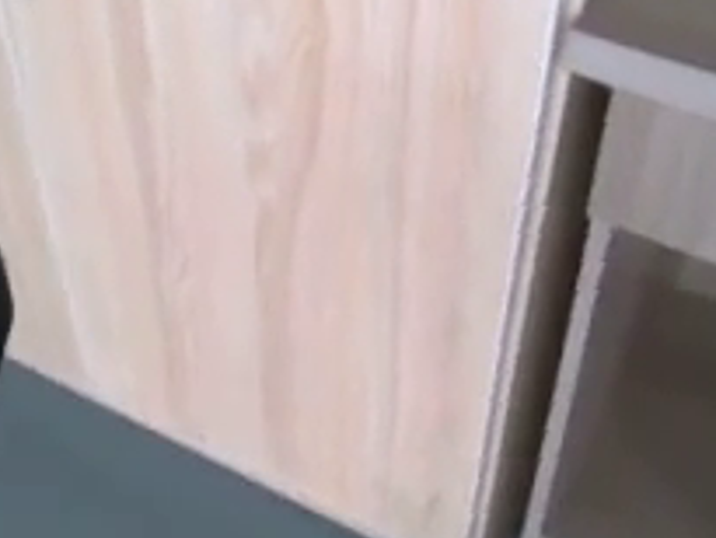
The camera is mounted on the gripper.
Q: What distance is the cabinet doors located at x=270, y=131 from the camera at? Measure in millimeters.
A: Estimated at 737 mm.
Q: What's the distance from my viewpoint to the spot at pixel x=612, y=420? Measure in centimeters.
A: About 101.7 cm from the camera.
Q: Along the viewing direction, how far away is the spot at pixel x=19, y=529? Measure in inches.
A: About 40.5 in.
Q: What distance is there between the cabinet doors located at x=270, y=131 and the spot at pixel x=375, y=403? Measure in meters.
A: About 0.242 m.
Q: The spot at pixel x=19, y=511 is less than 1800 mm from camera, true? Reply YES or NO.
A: YES
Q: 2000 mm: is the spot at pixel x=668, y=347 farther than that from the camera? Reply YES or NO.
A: NO
